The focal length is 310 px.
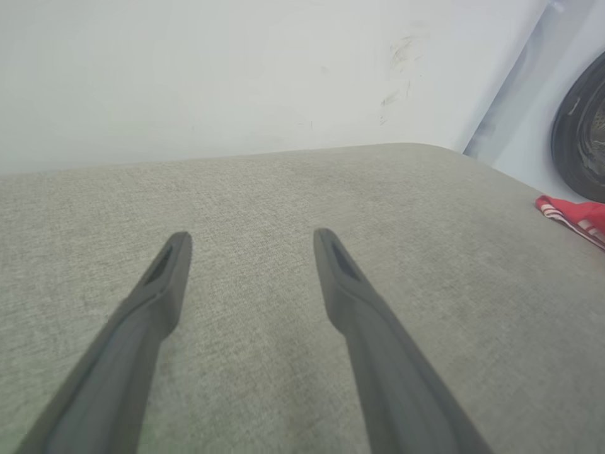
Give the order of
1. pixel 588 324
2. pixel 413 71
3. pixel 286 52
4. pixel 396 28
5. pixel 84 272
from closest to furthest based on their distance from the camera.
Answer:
pixel 84 272, pixel 588 324, pixel 286 52, pixel 396 28, pixel 413 71

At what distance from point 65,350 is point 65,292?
31 millimetres

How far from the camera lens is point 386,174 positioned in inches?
13.53

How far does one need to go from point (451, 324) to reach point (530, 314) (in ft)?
0.21

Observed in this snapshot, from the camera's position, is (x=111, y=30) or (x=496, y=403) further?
(x=111, y=30)

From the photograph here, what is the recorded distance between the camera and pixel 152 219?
7.23 inches

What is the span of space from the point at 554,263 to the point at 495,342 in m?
0.14

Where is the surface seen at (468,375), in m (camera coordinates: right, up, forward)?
(0.075, -0.068, 0.150)

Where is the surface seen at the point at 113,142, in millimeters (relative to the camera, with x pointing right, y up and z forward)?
(-250, 112, 378)

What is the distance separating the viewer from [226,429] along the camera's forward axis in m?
0.10

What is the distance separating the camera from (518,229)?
30.2cm

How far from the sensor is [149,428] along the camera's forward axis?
0.10 metres

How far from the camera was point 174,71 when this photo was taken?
378 mm

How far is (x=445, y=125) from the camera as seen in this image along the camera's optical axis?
2.880 feet

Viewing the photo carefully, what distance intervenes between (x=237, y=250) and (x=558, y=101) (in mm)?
1076

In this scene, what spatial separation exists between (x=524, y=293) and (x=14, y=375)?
273mm

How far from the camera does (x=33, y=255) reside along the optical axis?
0.14m

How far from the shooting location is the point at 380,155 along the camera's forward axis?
41.1 centimetres

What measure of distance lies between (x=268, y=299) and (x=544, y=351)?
0.494 ft

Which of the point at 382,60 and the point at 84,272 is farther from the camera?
the point at 382,60

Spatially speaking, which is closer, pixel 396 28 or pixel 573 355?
pixel 573 355

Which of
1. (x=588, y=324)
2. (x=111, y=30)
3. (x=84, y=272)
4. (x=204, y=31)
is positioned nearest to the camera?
(x=84, y=272)

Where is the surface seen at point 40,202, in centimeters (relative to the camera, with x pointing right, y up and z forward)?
(-16.6, 1.6, 17.6)
